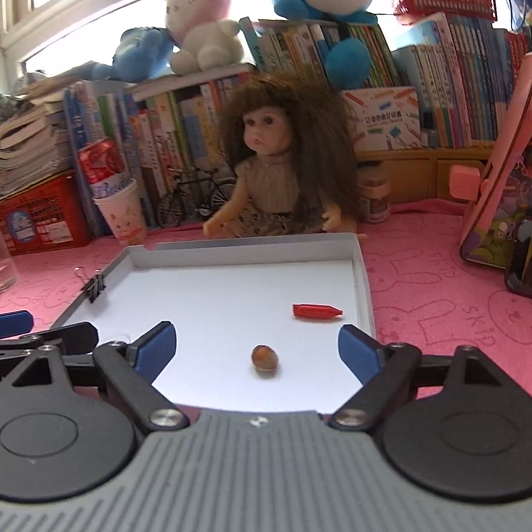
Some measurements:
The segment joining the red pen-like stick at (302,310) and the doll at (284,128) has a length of 21.7 cm.
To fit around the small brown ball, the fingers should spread 2.0 cm.
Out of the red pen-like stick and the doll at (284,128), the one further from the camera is the doll.
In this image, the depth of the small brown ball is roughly 23.4 cm.
